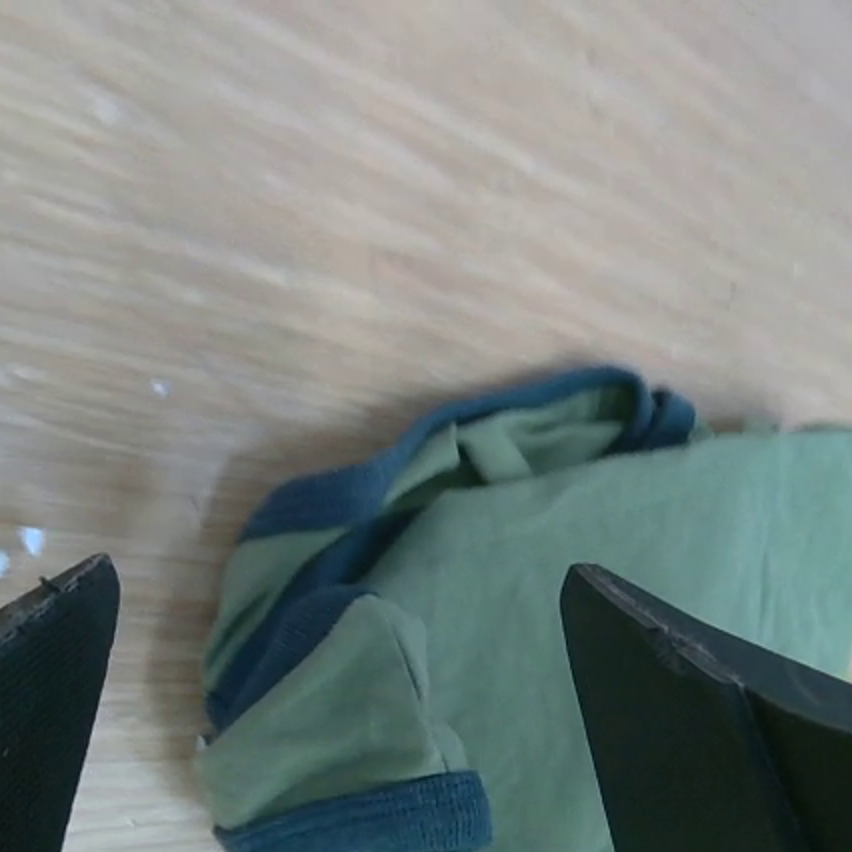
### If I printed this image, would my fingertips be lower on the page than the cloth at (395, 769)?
no

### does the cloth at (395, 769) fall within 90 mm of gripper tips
yes

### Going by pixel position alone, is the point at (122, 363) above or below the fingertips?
above

